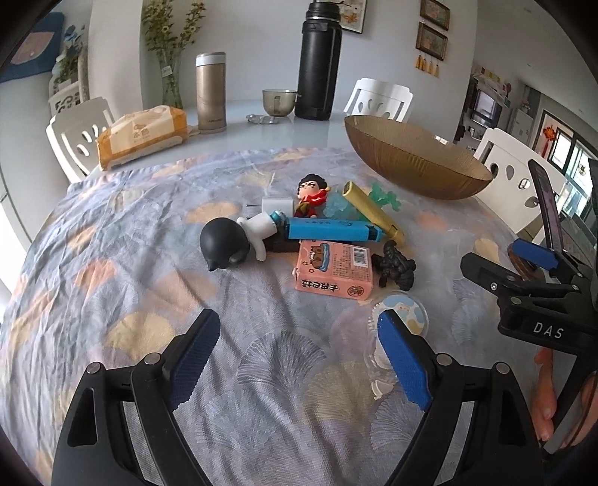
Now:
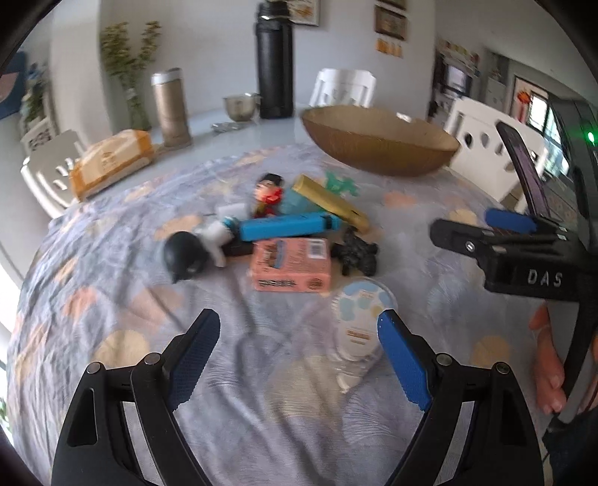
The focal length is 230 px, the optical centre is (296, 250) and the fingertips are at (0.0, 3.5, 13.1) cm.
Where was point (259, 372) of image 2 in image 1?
[295, 373]
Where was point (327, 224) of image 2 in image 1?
[371, 234]
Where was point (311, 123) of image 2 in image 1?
[356, 131]
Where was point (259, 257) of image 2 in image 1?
[303, 257]
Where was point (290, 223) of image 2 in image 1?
[336, 227]
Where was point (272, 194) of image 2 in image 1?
[315, 195]
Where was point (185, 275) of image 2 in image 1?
[224, 264]
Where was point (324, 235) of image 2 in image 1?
[367, 245]
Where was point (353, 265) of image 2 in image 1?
[392, 278]
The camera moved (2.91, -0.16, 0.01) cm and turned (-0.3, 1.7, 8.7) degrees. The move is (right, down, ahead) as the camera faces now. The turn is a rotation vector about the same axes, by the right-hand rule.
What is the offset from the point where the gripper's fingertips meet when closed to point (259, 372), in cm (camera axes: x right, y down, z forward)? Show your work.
Same point in image 1: (295, 373)
Lens distortion: too large to triangulate
Depth ≈ 12.4 cm
Right of the camera ≈ -2.2 cm
Down from the camera ≈ 7.4 cm
Offset = (right, down, depth) - fingertips = (-2.2, 7.4, 12.4) - (0.0, 3.5, 13.1) = (-2.2, 3.9, -0.7) cm
Between the fingers? no
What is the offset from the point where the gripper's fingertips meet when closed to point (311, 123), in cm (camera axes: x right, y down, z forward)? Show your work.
Same point in image 1: (356, 131)
Lens distortion: too large to triangulate
Depth ≈ 26.6 cm
Right of the camera ≈ 2.0 cm
Down from the camera ≈ -16.4 cm
Offset = (right, down, depth) - fingertips = (2.0, -16.4, 26.6) - (0.0, 3.5, 13.1) = (2.0, -19.9, 13.5) cm
Between the fingers? no
